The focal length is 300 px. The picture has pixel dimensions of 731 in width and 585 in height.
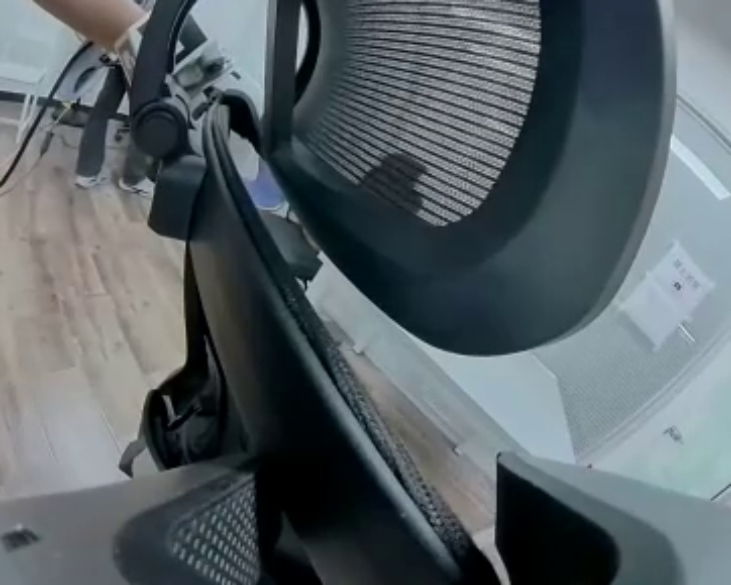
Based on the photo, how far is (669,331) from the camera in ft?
3.62

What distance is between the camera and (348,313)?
6.258ft

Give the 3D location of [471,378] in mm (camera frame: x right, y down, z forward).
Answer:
(278, 225, 750)

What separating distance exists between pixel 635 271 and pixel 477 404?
1229mm

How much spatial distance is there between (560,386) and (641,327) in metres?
0.52

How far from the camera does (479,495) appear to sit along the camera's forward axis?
4.717 ft

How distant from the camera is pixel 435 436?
1.66m

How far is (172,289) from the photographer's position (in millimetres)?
1348

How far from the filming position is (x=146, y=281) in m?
1.28

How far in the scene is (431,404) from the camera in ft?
5.62

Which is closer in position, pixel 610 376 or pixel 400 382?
pixel 610 376

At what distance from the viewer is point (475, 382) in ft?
2.46

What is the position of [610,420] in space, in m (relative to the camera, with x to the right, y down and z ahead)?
(1.331, 0.689, 1.274)

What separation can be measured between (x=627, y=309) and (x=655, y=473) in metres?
1.04

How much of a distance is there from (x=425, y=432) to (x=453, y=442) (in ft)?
0.72

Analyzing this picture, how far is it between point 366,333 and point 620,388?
149.1 centimetres

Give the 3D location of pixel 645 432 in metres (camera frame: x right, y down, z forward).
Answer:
(1.532, 0.759, 1.180)

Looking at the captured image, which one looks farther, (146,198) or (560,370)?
(146,198)

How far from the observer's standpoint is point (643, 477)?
1179mm

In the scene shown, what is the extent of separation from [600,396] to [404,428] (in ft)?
3.60

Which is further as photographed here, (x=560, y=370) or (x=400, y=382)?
(x=400, y=382)
